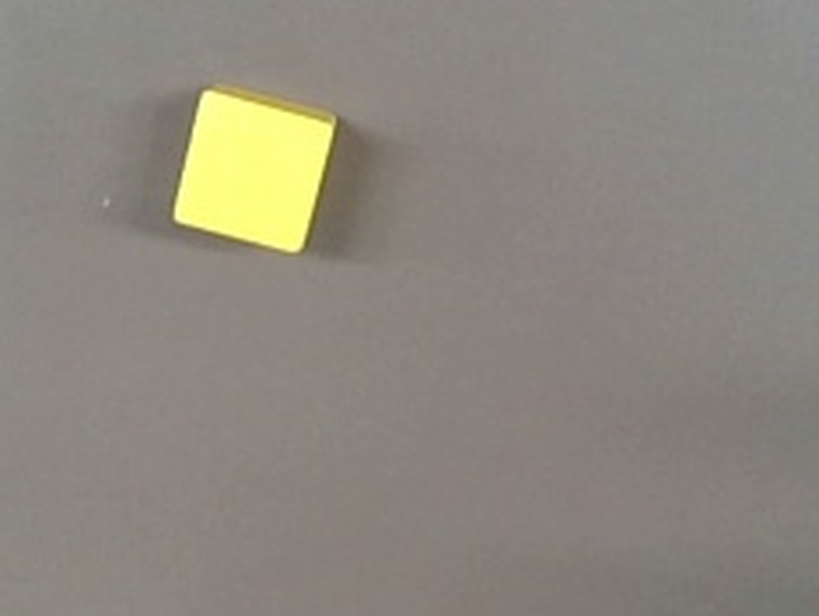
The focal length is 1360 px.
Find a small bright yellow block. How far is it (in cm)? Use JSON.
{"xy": [253, 173], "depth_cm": 49.6}
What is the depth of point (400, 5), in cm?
52.4
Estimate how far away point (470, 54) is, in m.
0.527
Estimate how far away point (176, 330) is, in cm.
56.2
